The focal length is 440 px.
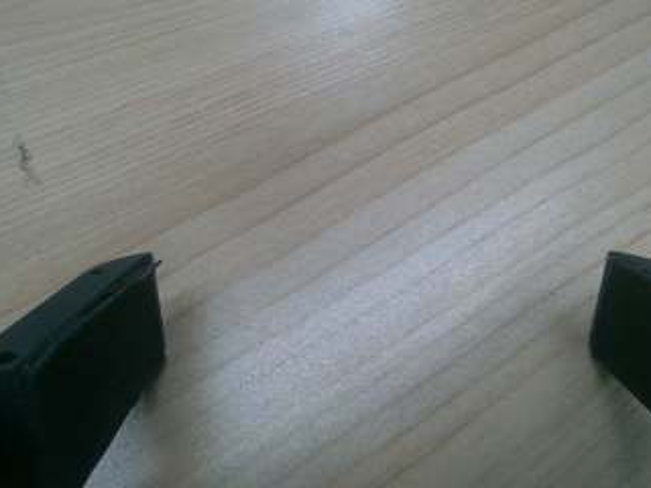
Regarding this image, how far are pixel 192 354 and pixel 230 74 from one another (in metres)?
0.084

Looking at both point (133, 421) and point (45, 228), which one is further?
point (45, 228)

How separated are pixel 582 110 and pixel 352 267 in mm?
83

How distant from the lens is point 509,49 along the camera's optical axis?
137mm

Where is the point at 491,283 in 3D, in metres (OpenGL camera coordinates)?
(0.039, -0.009, -0.103)

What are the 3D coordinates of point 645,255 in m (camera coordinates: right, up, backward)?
(0.078, -0.003, -0.105)

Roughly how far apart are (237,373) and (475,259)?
61 millimetres

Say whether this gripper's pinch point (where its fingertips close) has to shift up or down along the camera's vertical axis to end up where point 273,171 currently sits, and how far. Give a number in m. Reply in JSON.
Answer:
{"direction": "up", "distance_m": 0.027}

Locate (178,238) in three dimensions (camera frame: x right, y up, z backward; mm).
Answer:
(-36, 1, -109)

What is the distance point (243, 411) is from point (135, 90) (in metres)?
0.098

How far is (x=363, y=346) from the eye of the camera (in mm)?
97

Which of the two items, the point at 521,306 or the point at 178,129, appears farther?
the point at 178,129

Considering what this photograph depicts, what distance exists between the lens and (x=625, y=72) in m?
0.132

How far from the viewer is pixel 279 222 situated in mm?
111

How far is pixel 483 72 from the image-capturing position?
0.435ft

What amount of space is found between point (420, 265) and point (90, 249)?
8.0cm

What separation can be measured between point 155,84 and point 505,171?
104 mm

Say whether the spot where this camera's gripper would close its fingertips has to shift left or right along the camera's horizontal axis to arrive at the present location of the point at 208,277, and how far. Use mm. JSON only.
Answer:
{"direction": "left", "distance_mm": 38}

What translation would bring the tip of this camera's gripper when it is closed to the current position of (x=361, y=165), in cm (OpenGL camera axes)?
(-0.1, 2.8, -0.5)

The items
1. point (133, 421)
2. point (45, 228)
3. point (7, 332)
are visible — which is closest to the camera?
point (7, 332)

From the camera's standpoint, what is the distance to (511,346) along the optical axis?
9.6 centimetres

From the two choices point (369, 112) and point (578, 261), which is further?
point (369, 112)

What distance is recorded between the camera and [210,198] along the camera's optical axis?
114 millimetres

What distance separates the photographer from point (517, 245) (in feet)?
0.352

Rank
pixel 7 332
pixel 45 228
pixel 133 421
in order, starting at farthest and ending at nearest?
pixel 45 228 → pixel 133 421 → pixel 7 332

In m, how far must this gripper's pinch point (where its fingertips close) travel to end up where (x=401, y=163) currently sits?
0.031

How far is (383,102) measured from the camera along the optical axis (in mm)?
128
